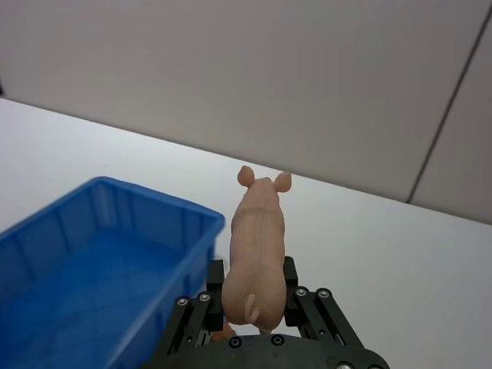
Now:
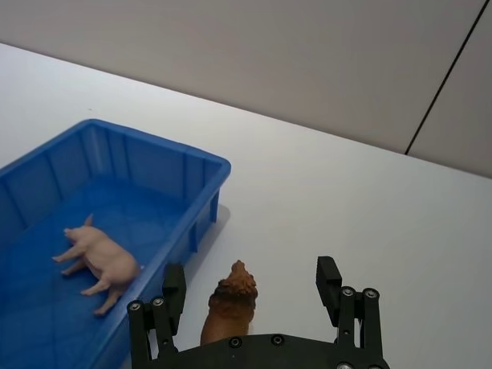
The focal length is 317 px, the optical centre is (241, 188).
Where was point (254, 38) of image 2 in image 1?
[253, 98]
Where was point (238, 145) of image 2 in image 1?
[239, 196]
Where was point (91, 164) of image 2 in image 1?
[98, 218]
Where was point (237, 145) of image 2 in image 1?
[238, 197]
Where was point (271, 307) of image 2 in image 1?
hidden
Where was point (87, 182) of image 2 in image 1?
[94, 235]
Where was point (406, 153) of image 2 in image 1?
[408, 201]
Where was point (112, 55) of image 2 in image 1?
[126, 115]
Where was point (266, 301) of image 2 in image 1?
hidden
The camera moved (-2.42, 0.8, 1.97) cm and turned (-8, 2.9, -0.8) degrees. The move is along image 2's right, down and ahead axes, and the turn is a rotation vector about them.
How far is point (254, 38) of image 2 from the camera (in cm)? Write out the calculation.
Same point in image 1: (253, 98)
Lens distortion: small
Corrected for the turn = (253, 98) rotated by (8, -2.9, 0.8) degrees = (239, 48)
Disparity in x = 239 - 254 = -15 px
Pixels from centre = 239 - 241 = -2 px
Depth = (focal length * move right - pixels from centre * move ahead) / disparity = (317 * (-2.42) - (-2) * 1.97) / (-15) = (-767.14 - (-3.94)) / (-15) = -763.2 / (-15) = 50.9 cm
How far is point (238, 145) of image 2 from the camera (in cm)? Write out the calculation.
Same point in image 1: (239, 196)
Lens distortion: small
Corrected for the turn = (239, 196) rotated by (8, -2.9, 0.8) degrees = (223, 151)
Disparity in x = 223 - 238 = -15 px
Pixels from centre = 223 - 241 = -18 px
Depth = (focal length * move right - pixels from centre * move ahead) / disparity = (317 * (-2.42) - (-18) * 1.97) / (-15) = (-767.14 - (-35.46)) / (-15) = -731.68 / (-15) = 48.8 cm
